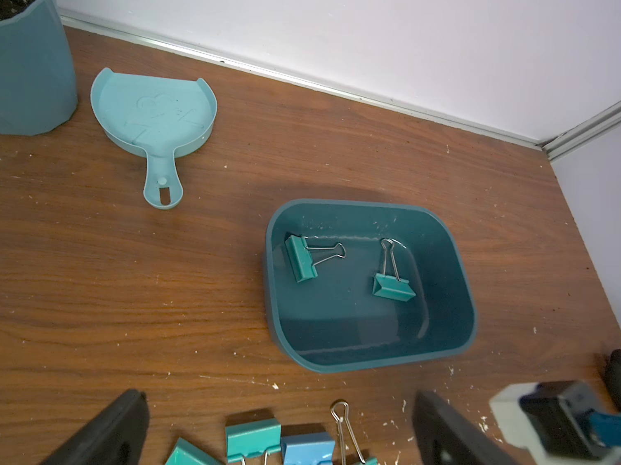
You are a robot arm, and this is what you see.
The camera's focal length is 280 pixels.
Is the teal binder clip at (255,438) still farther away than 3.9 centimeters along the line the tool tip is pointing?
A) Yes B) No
A
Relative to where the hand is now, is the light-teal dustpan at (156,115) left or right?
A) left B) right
A
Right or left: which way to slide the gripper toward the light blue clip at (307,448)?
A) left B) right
B
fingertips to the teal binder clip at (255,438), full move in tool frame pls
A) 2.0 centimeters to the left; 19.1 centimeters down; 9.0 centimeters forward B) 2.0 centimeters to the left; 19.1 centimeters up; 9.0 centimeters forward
A
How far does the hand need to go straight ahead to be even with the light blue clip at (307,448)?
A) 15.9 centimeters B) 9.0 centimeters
B
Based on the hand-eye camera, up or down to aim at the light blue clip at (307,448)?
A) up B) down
B
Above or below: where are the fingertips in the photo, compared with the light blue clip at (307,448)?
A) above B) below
A
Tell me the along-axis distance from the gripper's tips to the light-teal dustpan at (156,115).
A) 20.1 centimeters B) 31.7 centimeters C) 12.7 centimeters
B
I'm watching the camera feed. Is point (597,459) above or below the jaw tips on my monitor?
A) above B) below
B
